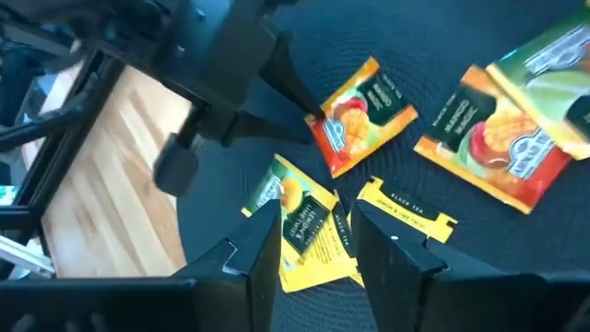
> Based on this photo, what's the distance between the thin packet @ (308, 202) and the mango packet @ (370, 112)?
around 0.088 m
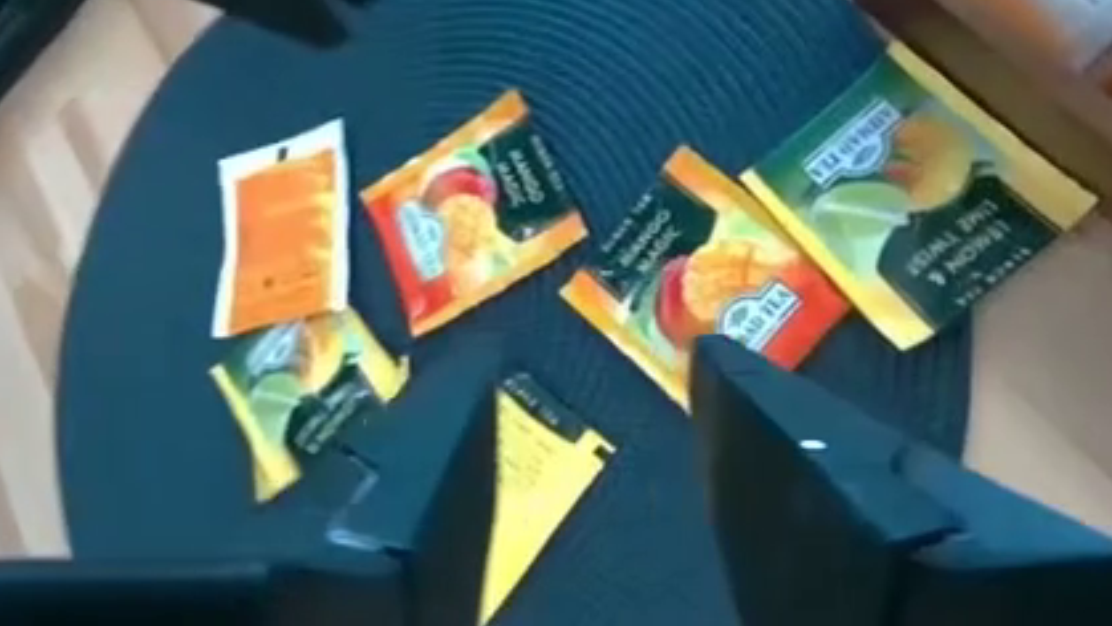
> Based on this photo, what's the distance between the orange-yellow tea packet @ (282, 282) and the printed fruit label @ (908, 189)?
around 0.233 m
